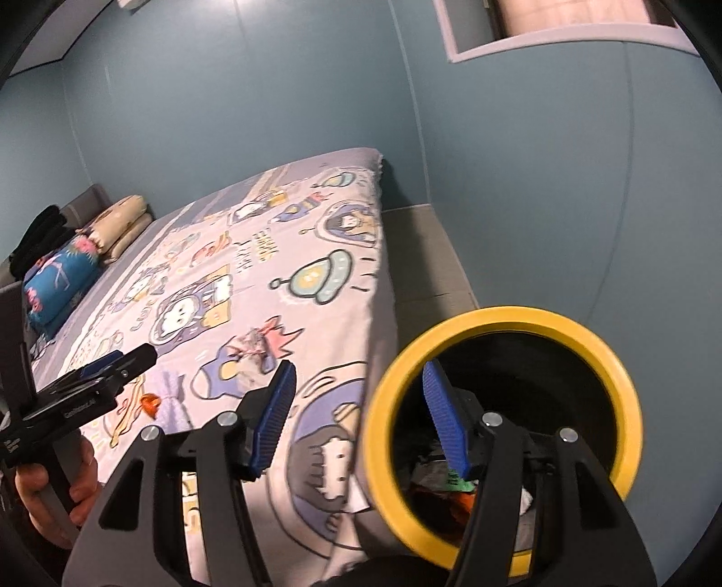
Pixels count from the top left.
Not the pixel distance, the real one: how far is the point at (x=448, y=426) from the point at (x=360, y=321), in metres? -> 0.336
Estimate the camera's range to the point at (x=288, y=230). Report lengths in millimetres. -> 725
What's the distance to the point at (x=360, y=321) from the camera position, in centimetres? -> 42.2
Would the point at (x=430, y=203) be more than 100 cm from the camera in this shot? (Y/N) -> Y
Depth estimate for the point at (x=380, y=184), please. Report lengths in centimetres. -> 165.4
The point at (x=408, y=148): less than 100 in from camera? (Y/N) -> Y
